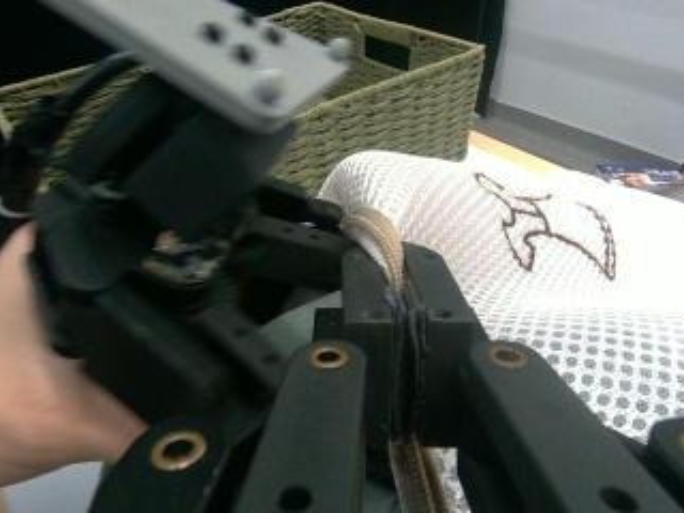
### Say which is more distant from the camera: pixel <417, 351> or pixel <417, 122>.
pixel <417, 122>

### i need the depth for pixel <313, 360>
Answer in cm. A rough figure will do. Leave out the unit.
7

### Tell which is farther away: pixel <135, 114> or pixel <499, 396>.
pixel <135, 114>

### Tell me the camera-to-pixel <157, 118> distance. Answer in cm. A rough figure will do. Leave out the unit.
10

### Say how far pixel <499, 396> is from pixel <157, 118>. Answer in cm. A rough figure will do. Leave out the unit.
9

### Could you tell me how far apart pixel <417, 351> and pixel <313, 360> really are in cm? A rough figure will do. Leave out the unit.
2

